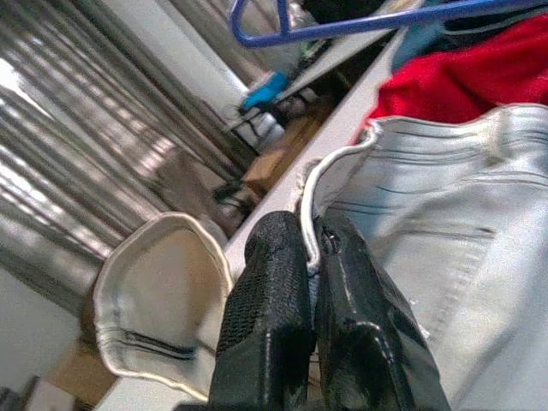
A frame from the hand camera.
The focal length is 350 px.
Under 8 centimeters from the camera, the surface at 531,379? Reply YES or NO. NO.
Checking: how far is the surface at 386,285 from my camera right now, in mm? 65 millimeters.
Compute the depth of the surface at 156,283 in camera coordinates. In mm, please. 210 millimeters.
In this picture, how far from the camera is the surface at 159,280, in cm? 21.0 centimeters.
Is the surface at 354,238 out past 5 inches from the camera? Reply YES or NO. NO.
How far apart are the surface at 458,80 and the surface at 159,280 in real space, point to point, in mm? 318 millimeters.
